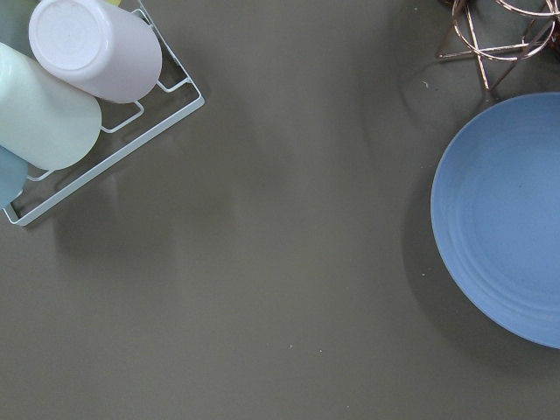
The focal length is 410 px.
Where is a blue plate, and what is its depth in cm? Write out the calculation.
Position in the image: (496, 181)
Endpoints: (495, 105), (495, 321)
Apparent span = 321 - 105 = 216 px
Real span ≈ 19.3 cm
Distance from the camera = focal length × real span / apparent span = 410 × 19.3 / 216 = 36.6 cm
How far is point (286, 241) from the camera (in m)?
0.390
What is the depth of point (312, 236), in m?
0.388
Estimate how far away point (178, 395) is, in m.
0.370
